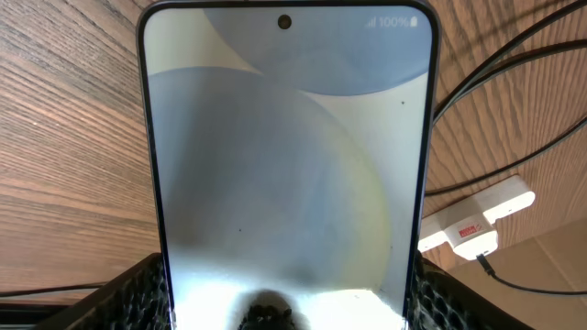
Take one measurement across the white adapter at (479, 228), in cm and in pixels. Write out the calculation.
Physical span ≈ 6.6 cm
Edges: (465, 199), (491, 252)
Span in the image = sqrt((491 - 465)^2 + (252 - 199)^2) = 59 px
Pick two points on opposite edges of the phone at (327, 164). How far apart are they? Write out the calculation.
Physical span ≈ 7.2 cm
Edges: (151, 164), (426, 164)
Span in the image = 426 - 151 = 275 px
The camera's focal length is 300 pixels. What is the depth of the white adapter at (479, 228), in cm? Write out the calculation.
Distance = focal length * physical span / span in the image = 300 * 6.6 / 59 = 33.6 cm
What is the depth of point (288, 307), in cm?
9.1
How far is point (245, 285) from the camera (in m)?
0.089
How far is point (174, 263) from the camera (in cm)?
8.8
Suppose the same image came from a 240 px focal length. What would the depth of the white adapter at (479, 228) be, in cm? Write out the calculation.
Distance = focal length * physical span / span in the image = 240 * 6.6 / 59 = 26.8 cm
